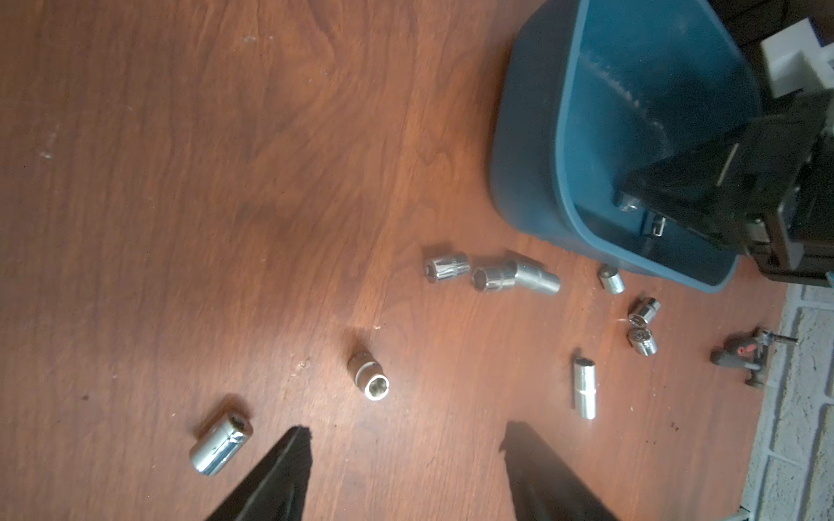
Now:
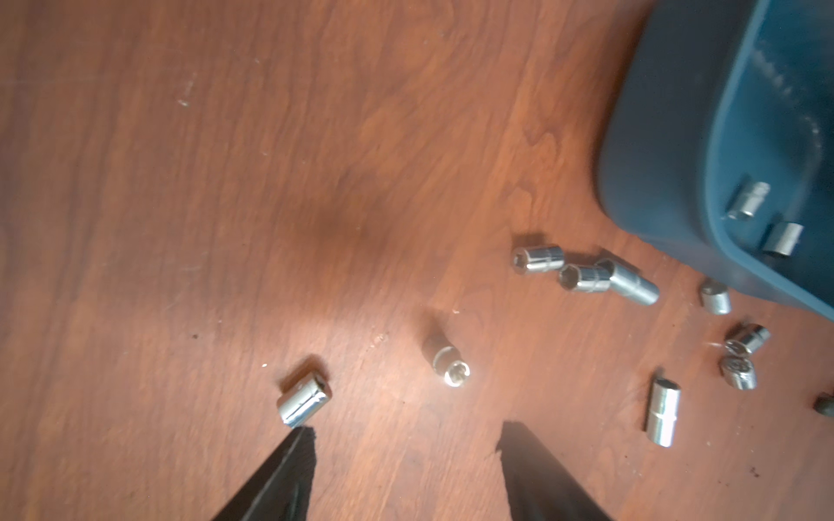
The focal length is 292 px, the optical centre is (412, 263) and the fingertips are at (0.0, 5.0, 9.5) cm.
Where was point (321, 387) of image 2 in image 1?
[239, 427]
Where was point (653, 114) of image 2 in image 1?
[520, 131]
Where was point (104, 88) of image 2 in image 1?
out of view
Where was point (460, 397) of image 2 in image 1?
[394, 409]
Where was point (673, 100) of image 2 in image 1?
[531, 118]
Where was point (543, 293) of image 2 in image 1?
[460, 297]
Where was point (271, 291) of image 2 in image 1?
[173, 337]
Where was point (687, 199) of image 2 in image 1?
[552, 199]
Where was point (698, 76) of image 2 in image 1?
[545, 94]
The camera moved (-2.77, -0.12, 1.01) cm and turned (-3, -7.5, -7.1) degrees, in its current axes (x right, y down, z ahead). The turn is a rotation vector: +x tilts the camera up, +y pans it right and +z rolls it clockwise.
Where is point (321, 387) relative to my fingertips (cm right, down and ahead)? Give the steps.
Same point in image 1: (239, 427)
Lens distortion: small
Corrected for the turn = (239, 427) rotated by (3, 7.5, 7.1) degrees = (275, 379)
Disparity in x = 275 - 321 = -46 px
Pixels from centre = 275 - 412 = -137 px
Depth = (focal length * move right - pixels from centre * move ahead) / disparity = (292 * (-2.77) - (-137) * 1.01) / (-46) = (-808.84 - (-138.37)) / (-46) = -670.47 / (-46) = 14.6 cm
Right of the camera ~ -4.5 cm
Down from the camera ~ 5.8 cm
Offset = (right, down, depth) - fingertips = (-4.5, 5.8, 14.6) - (0.0, 5.0, 9.5) = (-4.5, 0.8, 5.1) cm
Would closing now pinch that exact spot? no
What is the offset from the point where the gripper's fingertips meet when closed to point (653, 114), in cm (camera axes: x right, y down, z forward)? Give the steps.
Same point in image 1: (520, 131)
Lens distortion: small
Corrected for the turn = (520, 131) rotated by (3, 7.5, 7.1) degrees = (588, 121)
Disparity in x = 588 - 653 = -65 px
Pixels from centre = 588 - 412 = 176 px
Depth = (focal length * move right - pixels from centre * move ahead) / disparity = (292 * (-2.77) - 176 * 1.01) / (-65) = (-808.84 - 177.76) / (-65) = -986.6 / (-65) = 15.2 cm
Right of the camera ~ 12.6 cm
Down from the camera ~ -7.3 cm
Offset = (right, down, depth) - fingertips = (12.6, -7.3, 15.2) - (0.0, 5.0, 9.5) = (12.6, -12.3, 5.7) cm
Would closing now pinch that exact spot? no
